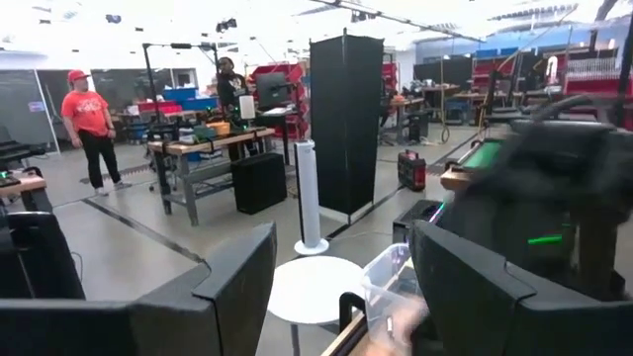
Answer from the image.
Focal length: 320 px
[INFO] pixel (56, 193) depth from viewpoint (metres): 4.77
[INFO] pixel (123, 149) range from camera (metres): 6.19
[INFO] pixel (89, 37) depth value (metres): 5.54
